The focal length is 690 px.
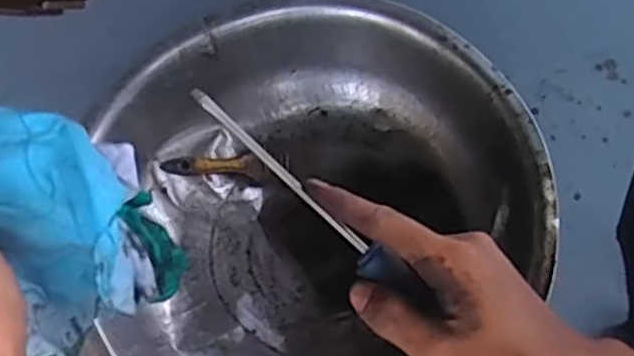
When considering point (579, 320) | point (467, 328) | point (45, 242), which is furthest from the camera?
point (579, 320)

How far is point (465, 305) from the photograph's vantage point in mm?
326

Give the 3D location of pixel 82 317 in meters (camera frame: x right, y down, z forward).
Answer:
(-0.128, 0.078, 0.404)

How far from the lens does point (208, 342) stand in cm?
80.8

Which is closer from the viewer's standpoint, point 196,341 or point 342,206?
point 342,206

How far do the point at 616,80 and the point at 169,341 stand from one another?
0.632 meters

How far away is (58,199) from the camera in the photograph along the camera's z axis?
13.65 inches

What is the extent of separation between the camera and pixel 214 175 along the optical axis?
870 millimetres

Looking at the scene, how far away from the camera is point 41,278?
0.388 m

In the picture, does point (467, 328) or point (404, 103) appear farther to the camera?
point (404, 103)

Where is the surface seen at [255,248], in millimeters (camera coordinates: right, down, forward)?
(-72, 88, 868)

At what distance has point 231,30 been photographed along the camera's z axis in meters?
0.795

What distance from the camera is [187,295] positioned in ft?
2.727

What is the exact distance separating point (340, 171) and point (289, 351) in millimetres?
229

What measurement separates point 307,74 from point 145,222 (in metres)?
0.525

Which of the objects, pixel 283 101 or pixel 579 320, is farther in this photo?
pixel 283 101

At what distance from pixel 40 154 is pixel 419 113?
56.5cm

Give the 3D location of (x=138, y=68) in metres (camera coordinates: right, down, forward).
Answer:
(-0.186, -0.116, 0.777)

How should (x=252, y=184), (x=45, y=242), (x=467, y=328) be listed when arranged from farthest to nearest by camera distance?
(x=252, y=184) > (x=45, y=242) > (x=467, y=328)

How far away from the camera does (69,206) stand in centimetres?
34.9

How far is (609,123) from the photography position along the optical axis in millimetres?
842

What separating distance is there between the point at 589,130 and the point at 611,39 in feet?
1.041

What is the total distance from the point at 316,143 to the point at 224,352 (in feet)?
0.904
